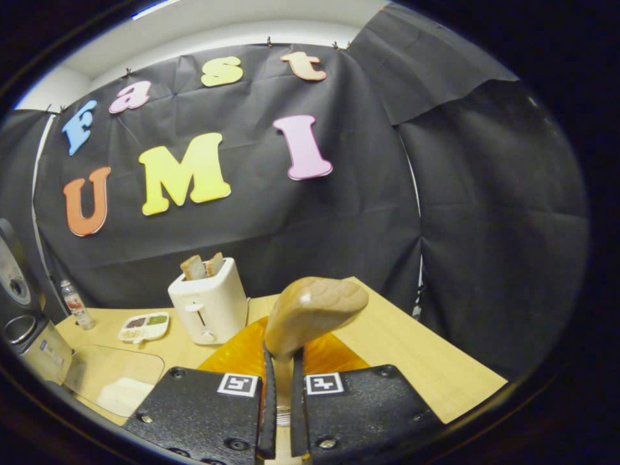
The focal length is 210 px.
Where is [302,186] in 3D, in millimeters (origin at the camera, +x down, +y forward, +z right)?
(-184, 711, -23)

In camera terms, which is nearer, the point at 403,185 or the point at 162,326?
the point at 162,326

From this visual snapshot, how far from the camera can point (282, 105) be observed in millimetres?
707

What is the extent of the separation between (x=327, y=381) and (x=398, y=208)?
2.707ft

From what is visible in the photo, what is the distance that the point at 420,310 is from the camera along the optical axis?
33.85 inches

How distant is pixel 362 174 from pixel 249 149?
1.439 ft

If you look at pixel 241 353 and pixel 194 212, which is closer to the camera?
pixel 241 353

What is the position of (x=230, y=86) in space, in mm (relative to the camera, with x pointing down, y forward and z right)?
(-754, 651, -319)

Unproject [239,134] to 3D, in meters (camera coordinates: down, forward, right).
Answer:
(-0.435, 0.679, -0.254)

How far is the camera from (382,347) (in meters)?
0.296

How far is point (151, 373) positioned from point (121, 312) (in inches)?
16.22

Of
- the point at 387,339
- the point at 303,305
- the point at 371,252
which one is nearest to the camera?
the point at 303,305

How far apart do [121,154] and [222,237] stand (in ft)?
1.992

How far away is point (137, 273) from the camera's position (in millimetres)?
559

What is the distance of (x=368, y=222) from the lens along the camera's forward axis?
2.509 feet

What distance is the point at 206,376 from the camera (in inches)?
2.16

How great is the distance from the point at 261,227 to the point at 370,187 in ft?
1.449

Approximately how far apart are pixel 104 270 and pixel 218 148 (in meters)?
0.716

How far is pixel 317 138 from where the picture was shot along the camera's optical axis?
0.713m

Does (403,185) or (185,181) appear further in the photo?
(403,185)

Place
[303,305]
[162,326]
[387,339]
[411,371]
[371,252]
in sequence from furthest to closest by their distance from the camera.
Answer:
1. [371,252]
2. [162,326]
3. [387,339]
4. [411,371]
5. [303,305]

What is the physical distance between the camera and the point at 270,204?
0.692 metres

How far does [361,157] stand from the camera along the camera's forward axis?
75.2 cm
